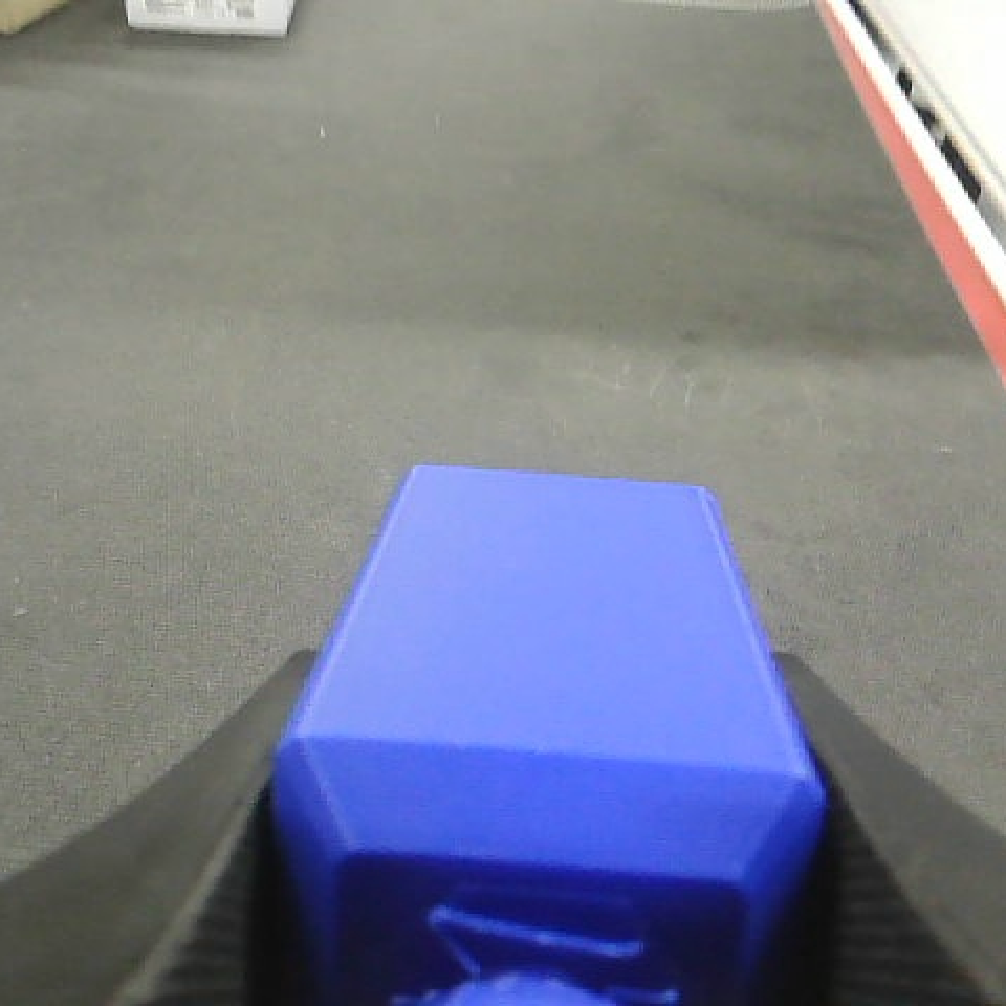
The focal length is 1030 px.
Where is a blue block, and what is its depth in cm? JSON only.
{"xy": [545, 776], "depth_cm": 8.5}
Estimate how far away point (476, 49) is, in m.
1.009
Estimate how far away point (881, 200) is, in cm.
81.6
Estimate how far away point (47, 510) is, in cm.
46.5
